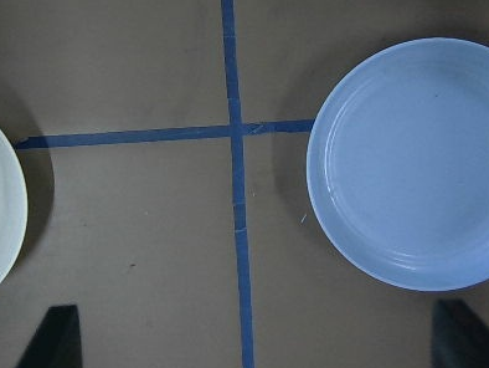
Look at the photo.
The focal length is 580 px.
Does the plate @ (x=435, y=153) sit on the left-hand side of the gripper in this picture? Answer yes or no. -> no
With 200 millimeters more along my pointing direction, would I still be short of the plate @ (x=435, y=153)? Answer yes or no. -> yes
